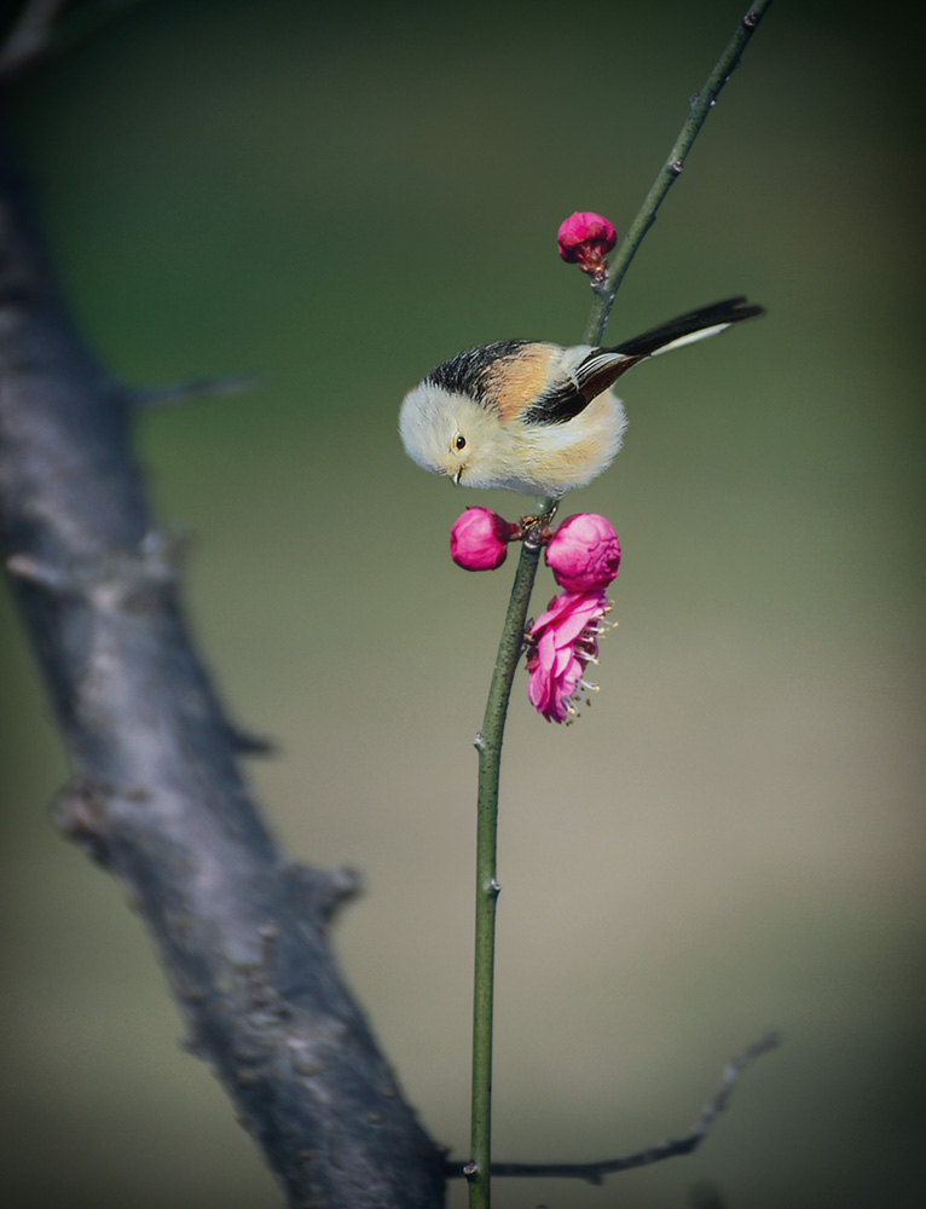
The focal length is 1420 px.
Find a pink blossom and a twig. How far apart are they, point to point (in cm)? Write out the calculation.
Pink blossom: pixel (563, 652), depth ≈ 34.2 cm
Twig: pixel (653, 1151), depth ≈ 39.0 cm
Offset in the image plane ≈ 14.1 cm
Depth offset = 39.0 − 34.2 = 4.8 cm
Distance = √(offset in the image plane² + depth offset²) = √(14.1² + 4.8²) = 14.9 cm
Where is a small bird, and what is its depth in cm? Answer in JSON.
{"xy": [537, 406], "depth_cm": 35.3}
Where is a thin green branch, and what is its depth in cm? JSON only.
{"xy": [487, 861], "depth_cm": 34.7}
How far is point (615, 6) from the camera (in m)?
0.508
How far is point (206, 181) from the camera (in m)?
0.524
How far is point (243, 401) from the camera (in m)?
0.541
